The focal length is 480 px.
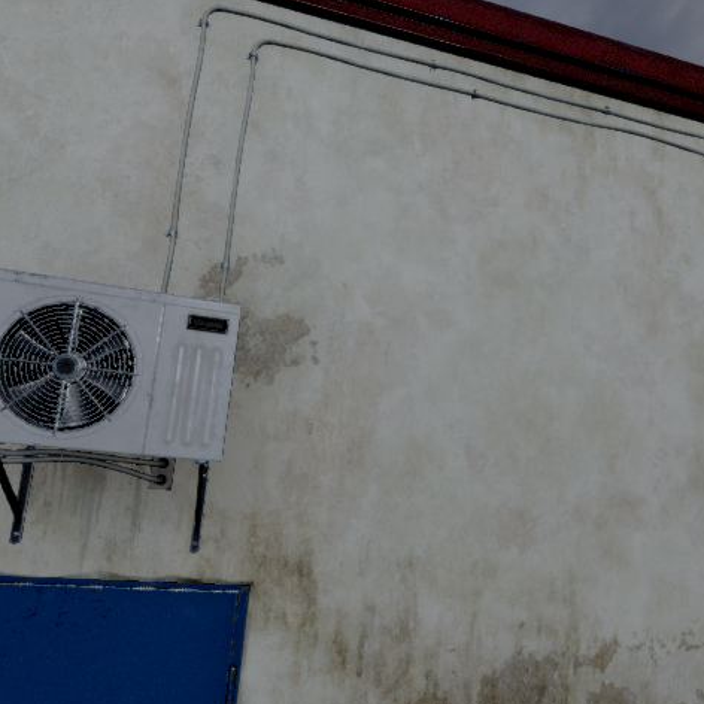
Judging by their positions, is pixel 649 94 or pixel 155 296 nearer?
pixel 155 296

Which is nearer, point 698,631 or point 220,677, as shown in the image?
point 220,677

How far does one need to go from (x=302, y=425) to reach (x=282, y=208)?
980 mm

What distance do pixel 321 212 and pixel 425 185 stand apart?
55 centimetres

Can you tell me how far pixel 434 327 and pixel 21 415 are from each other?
1.67m

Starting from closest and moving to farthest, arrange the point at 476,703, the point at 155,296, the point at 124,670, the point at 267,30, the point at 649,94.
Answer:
the point at 155,296 < the point at 124,670 < the point at 476,703 < the point at 267,30 < the point at 649,94

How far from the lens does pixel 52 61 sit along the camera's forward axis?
203cm

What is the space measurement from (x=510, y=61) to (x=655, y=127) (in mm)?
929

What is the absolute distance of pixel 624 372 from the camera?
98.0 inches

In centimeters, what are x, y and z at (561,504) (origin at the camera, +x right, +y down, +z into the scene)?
(100, 74, 229)

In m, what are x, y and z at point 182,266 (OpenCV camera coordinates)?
(-0.72, -0.36, 2.03)

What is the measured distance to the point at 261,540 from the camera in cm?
192

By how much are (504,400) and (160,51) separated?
222cm

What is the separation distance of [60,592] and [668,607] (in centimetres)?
277

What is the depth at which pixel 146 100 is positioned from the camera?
2104 mm

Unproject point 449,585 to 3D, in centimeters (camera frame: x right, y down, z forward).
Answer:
(43, 104, 209)

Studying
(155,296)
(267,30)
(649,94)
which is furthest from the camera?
(649,94)

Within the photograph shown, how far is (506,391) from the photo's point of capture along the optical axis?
2.31 metres

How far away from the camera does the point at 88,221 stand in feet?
6.43

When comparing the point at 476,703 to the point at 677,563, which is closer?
the point at 476,703

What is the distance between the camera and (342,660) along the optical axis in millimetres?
1924

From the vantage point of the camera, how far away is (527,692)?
2095 millimetres

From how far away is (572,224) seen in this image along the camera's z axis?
255 cm
